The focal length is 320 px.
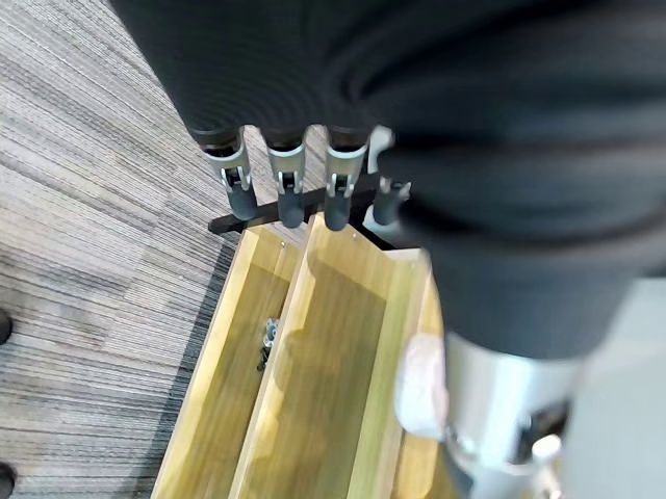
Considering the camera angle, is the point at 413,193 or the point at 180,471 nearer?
the point at 413,193

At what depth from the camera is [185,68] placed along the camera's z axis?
60mm

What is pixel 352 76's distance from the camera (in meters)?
0.055

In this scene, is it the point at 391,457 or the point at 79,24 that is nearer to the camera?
the point at 391,457

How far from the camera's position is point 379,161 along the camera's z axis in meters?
0.070

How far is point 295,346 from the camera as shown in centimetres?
41.4

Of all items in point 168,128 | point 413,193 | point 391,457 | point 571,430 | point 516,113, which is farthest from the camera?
point 168,128

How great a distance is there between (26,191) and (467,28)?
0.609 m

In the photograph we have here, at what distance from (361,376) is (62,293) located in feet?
1.493

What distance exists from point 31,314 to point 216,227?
0.938ft

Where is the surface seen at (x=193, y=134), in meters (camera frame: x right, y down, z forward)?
(-0.044, -0.040, 0.096)

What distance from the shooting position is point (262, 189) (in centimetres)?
69.6

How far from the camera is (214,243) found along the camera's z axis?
2.043 feet

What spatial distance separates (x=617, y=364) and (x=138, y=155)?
0.724m

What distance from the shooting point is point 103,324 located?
50.1 centimetres

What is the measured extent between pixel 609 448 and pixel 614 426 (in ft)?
0.075

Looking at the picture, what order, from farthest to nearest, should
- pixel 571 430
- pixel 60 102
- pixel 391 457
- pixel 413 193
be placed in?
pixel 60 102 → pixel 571 430 → pixel 391 457 → pixel 413 193

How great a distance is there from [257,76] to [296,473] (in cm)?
47.0

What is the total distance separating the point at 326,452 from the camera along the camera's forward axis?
45.7 cm

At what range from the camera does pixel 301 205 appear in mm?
172

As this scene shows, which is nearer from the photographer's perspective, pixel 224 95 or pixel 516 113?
pixel 516 113

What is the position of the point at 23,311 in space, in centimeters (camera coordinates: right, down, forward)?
(-43.3, 5.6, 43.9)

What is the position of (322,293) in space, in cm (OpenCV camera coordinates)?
(-2.7, 3.3, 45.0)
